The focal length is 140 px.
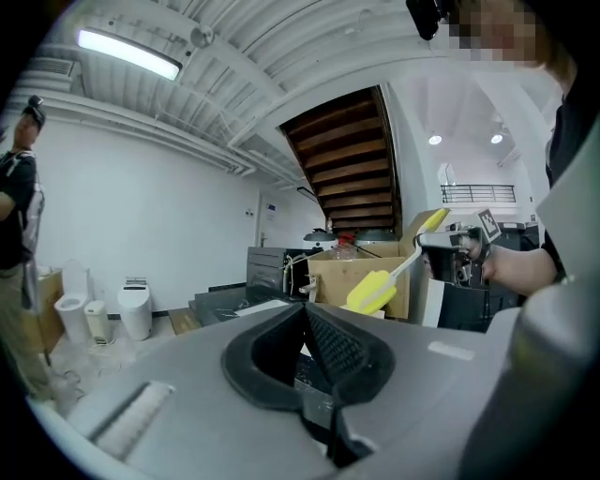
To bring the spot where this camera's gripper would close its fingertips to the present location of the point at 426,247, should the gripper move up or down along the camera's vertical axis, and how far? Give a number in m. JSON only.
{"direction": "up", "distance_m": 0.033}

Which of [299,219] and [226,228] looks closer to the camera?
[226,228]

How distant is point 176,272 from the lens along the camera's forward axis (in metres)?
1.627

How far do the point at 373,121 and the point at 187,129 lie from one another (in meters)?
2.598

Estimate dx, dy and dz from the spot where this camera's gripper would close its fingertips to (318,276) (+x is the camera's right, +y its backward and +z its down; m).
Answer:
(0.082, -0.628, 0.159)

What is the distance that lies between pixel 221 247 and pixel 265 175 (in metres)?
1.848

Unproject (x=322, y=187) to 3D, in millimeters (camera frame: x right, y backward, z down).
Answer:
(346, -2303, -820)

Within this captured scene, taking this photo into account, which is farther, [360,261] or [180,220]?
[180,220]

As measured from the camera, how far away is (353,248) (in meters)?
1.039

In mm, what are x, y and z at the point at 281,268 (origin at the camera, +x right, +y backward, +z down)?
(-154, -1080, 251)

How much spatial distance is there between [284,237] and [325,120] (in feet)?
8.793

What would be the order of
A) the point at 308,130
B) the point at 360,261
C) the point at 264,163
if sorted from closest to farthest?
the point at 360,261 → the point at 308,130 → the point at 264,163

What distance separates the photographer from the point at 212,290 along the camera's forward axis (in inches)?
79.78

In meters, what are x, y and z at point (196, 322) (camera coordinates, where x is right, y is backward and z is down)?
(-1.298, -1.350, 1.071)

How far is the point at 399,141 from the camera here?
4.079 feet

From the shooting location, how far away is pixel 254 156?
2.054m

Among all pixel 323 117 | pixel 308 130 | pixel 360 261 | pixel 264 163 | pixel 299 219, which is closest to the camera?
pixel 360 261

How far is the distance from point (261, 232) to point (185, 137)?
2.155 metres

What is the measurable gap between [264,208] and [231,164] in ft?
3.791

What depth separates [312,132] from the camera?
63.63 inches

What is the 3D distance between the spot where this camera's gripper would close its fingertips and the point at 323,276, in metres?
0.657

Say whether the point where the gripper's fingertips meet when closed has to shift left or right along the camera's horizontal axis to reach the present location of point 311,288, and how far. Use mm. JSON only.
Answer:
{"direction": "right", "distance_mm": 43}

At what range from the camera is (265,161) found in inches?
88.98

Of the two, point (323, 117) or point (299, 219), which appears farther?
point (299, 219)

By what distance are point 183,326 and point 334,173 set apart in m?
2.842

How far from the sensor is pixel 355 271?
63.1cm

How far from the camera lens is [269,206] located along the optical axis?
316.4 centimetres
